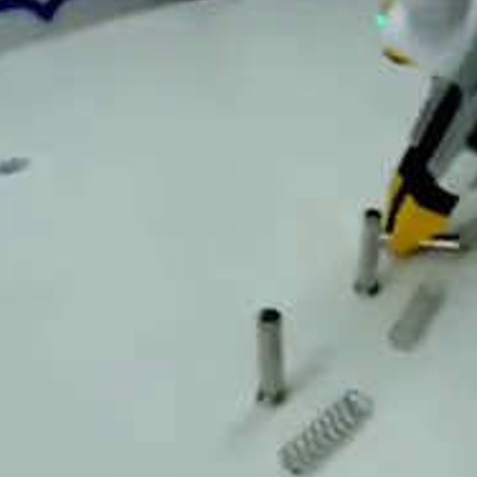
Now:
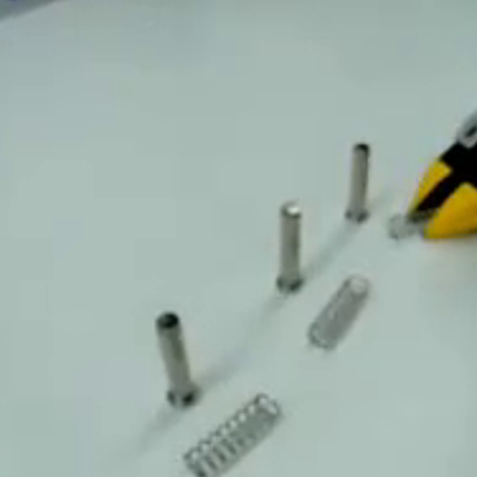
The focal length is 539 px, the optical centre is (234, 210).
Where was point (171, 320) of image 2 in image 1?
[272, 316]
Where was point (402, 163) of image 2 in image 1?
hidden
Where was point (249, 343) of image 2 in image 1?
[333, 345]
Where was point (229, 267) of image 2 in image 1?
[305, 274]
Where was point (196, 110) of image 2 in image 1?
[255, 127]
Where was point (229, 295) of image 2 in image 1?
[308, 300]
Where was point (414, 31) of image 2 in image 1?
hidden
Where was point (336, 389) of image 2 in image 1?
[419, 387]
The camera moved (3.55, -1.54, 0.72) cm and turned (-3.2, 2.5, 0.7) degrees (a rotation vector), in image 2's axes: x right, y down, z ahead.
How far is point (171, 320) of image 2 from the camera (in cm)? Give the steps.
Same point in image 1: (272, 316)
Lens distortion: small
Corrected for the turn = (272, 316) rotated by (3.2, -2.5, -0.7) degrees = (249, 285)
Parallax in x = 249 − 171 = 78 px
Pixels from centre = 249 − 234 = 15 px
Depth = (focal length × move right − pixels from centre × move ahead) ÷ parallax = (539 × 3.55 − 15 × 0.72) ÷ 78 = (1913.45 − 10.8) ÷ 78 = 1902.65 ÷ 78 = 24.4 cm
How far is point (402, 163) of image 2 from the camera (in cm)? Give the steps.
Same point in image 1: hidden, so can't triangulate
Depth ≈ 45.2 cm
